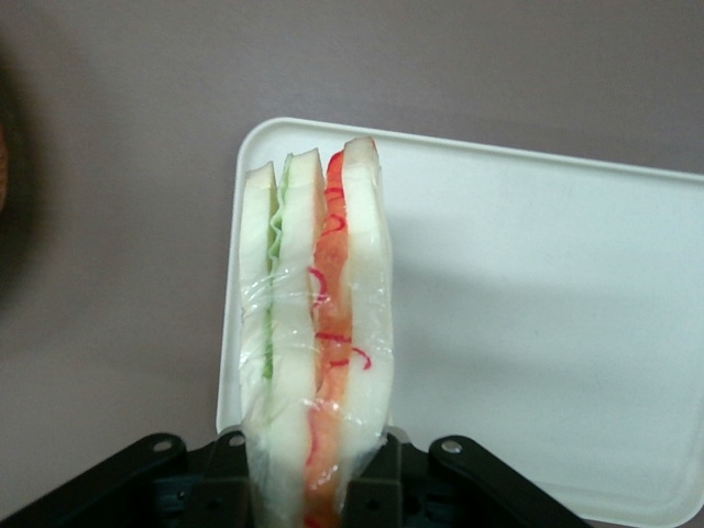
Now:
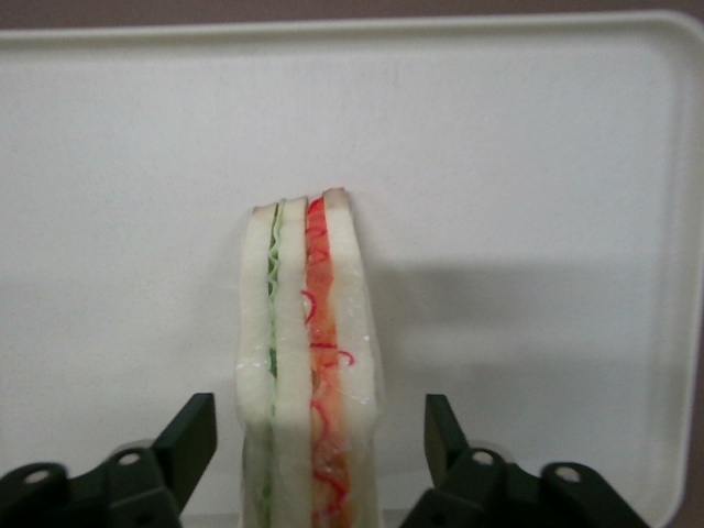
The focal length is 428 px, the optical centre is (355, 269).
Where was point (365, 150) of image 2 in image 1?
[539, 232]
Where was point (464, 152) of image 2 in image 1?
[605, 245]
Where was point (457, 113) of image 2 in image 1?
[606, 219]
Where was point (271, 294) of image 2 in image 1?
moved
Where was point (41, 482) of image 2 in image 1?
on the gripper
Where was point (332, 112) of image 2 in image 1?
[523, 203]
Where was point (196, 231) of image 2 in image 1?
[412, 264]
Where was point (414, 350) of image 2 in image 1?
[539, 369]
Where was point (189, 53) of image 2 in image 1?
[437, 149]
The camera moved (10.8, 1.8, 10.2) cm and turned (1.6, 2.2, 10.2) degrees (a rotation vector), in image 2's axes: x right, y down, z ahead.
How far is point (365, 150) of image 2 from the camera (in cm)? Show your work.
Match in image 1: (539, 232)
Lens distortion: small
With the camera's turn undone = (539, 232) rotated by (-1.6, -2.2, -10.2) degrees = (511, 214)
Parallax in x = 511 - 365 = 146 px
Pixels from centre = 511 - 355 = 156 px
Depth = (focal length * move right - pixels from centre * move ahead) / parallax = (428 * 10.8 - 156 * 10.2) / 146 = (4622.4 - 1591.2) / 146 = 3031.2 / 146 = 20.8 cm
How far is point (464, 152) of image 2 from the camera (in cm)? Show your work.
Match in image 1: (605, 245)
Lens distortion: small
With the camera's turn undone = (605, 245) rotated by (-1.6, -2.2, -10.2) degrees = (576, 216)
Parallax in x = 576 - 464 = 112 px
Pixels from centre = 576 - 355 = 221 px
Depth = (focal length * move right - pixels from centre * move ahead) / parallax = (428 * 10.8 - 221 * 10.2) / 112 = (4622.4 - 2254.2) / 112 = 2368.2 / 112 = 21.1 cm
